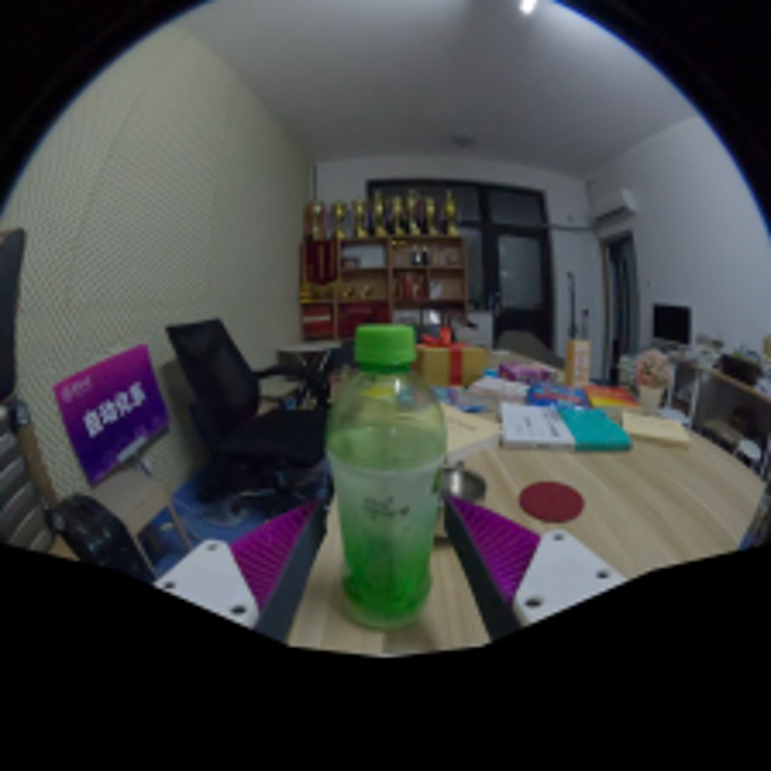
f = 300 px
### Set the gripper width for the green bottle @ (387,435): how wide is it in cm? Round it.
5cm.

### Of the green bottle @ (387,435) and the round red coaster @ (548,500), which one is farther from the camera?
The round red coaster.

### how far is it the round red coaster @ (548,500) to the green bottle @ (387,435)
In cm, please. Round it.
30cm.

